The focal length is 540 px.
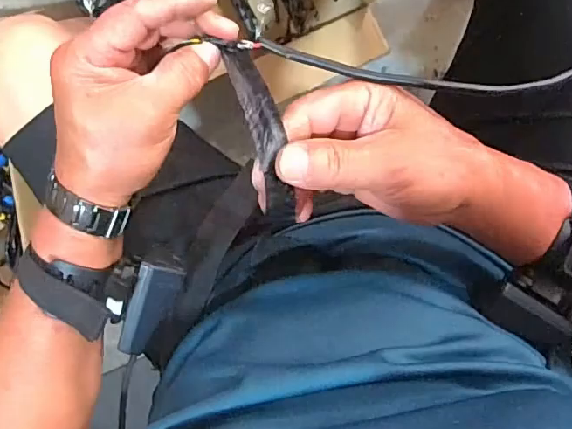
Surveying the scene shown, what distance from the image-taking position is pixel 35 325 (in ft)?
0.961

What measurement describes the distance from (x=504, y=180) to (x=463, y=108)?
0.506 feet

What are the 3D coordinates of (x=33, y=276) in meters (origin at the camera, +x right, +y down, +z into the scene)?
(-0.145, 0.040, 0.287)

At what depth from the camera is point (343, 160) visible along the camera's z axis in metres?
0.263

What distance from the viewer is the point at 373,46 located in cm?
69.2

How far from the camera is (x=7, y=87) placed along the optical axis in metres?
0.390

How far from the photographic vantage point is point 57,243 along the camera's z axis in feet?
0.936

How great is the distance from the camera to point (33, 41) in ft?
1.292

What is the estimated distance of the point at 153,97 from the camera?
0.261 metres

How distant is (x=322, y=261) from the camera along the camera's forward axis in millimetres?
371

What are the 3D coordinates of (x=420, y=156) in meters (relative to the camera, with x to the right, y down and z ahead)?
(0.068, -0.028, 0.265)

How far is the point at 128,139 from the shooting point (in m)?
0.264

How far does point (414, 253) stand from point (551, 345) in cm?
11.5

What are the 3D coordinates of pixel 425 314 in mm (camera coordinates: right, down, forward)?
(80, 58, 298)
